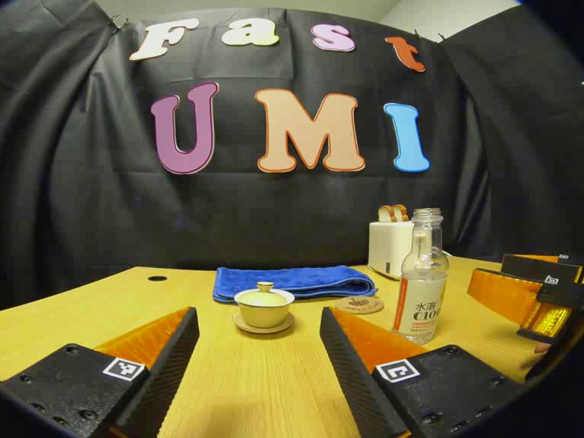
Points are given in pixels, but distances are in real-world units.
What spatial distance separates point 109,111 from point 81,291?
2.186 feet

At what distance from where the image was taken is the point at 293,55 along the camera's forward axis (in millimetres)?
697

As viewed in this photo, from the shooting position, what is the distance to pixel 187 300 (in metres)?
0.422

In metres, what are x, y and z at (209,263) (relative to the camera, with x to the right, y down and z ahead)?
(-0.247, 0.157, 0.693)

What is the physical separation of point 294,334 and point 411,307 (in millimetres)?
162

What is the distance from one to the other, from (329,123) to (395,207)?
0.353 meters

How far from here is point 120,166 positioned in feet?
2.031

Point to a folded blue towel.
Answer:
[293, 282]

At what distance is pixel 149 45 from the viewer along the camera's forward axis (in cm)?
62.1

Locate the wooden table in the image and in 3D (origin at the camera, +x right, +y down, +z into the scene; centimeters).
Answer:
(247,391), at (-3.3, 18.2, 16.8)

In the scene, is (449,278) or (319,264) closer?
(449,278)

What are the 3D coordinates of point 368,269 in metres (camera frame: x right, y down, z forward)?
(0.237, 0.177, 0.706)

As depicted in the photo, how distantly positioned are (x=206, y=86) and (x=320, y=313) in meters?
0.767

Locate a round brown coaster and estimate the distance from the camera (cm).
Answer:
(358, 304), 40.2 cm

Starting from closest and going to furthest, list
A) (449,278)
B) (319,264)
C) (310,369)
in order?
(310,369) < (449,278) < (319,264)

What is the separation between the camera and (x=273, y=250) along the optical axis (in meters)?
0.716

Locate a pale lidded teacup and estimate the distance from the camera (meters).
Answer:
(264, 305), 0.286 meters

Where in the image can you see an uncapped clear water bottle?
(421, 278)

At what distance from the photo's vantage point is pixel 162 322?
0.115m

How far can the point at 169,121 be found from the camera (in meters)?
0.639

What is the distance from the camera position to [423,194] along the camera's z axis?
753 mm

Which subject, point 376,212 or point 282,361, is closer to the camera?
point 282,361
